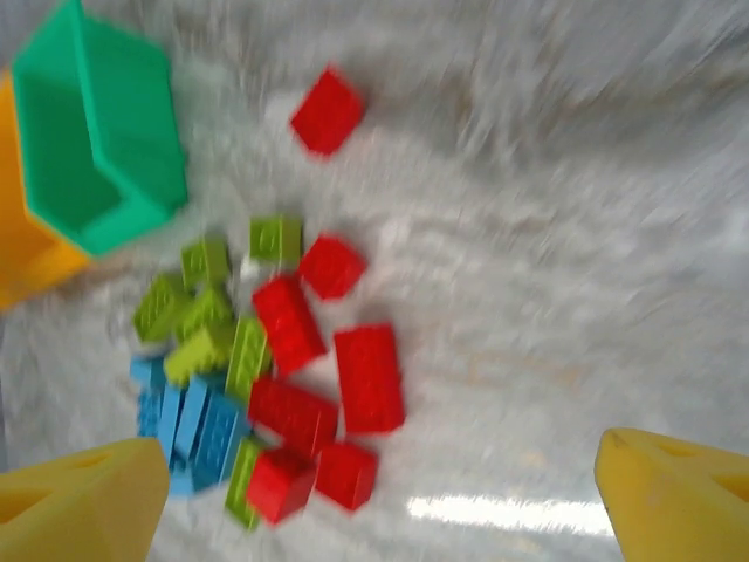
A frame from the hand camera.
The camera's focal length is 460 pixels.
the blue brick at (x=225, y=426) distance (gripper tips) ... 28.2 cm.
the lime brick at (x=251, y=351) fingertip range ... 26.6 cm.
side shift to align with the blue lego at (x=146, y=371) ... Left by 19.1 cm.
forward TCP travel left to the blue lego at (x=146, y=371) ... 24.2 cm.
